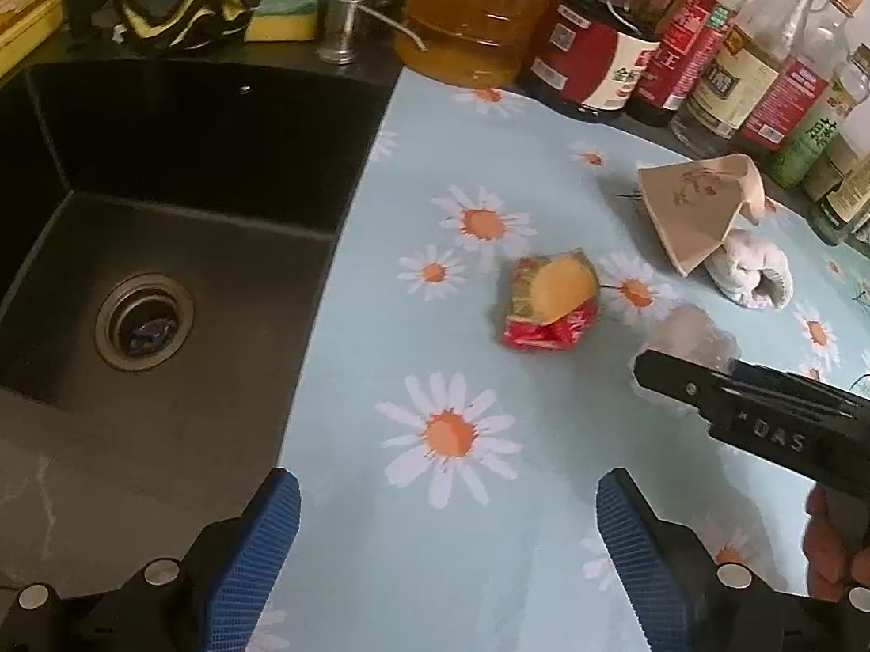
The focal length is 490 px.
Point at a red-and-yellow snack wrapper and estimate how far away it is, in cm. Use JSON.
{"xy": [548, 297], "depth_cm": 25.1}
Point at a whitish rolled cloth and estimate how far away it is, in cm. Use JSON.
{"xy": [751, 269], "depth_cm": 28.1}
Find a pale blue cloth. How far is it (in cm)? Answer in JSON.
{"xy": [370, 535], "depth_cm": 19.4}
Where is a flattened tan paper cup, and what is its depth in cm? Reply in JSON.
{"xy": [696, 202], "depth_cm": 27.7}
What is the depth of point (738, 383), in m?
0.174
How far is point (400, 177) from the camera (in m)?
0.292
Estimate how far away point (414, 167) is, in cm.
30.0
